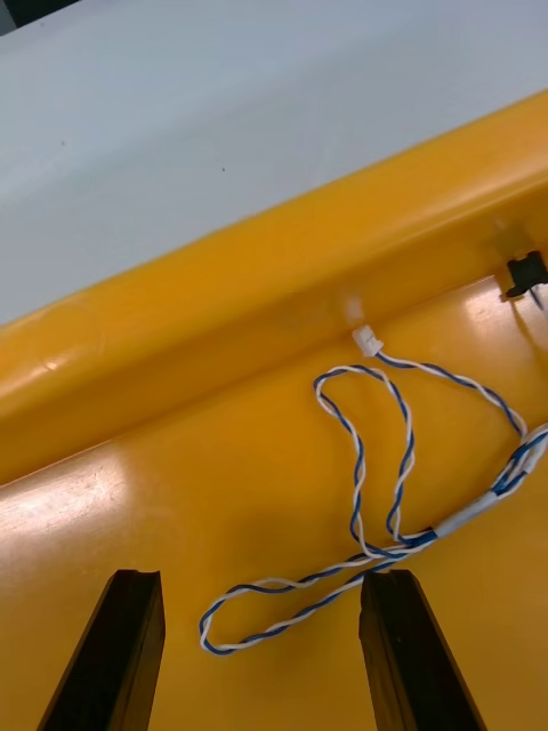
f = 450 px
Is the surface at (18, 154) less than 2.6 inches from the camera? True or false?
False.
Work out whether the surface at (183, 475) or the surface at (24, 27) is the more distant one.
The surface at (24, 27) is the more distant one.
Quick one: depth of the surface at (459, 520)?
Its depth is about 5.0 inches.
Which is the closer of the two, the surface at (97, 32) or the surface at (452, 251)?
the surface at (452, 251)
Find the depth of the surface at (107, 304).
2.9 inches from the camera.
